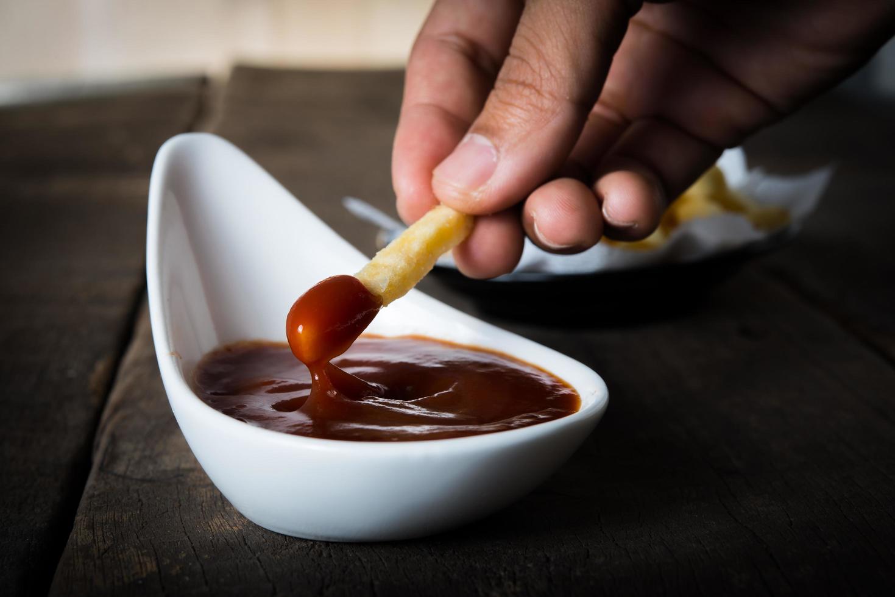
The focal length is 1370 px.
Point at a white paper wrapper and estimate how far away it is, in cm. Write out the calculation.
Location: (683, 237)
Edges: (357, 215), (815, 205)
Size in the image = sqrt((815 - 357)**2 + (215 - 205)**2) = 458 px
Real size ~ 13.5 cm
Depth = focal length * real size / size in the image = 1370 * 13.5 / 458 = 40.4 cm
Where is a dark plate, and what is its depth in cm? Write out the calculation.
Location: (606, 288)
Edges: (445, 283), (791, 234)
Size in the image = sqrt((791 - 445)**2 + (283 - 234)**2) = 349 px
Real size ~ 10.1 cm
Depth = focal length * real size / size in the image = 1370 * 10.1 / 349 = 39.6 cm
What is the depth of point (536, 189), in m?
0.353
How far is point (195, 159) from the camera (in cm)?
35.5
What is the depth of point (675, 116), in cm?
42.3
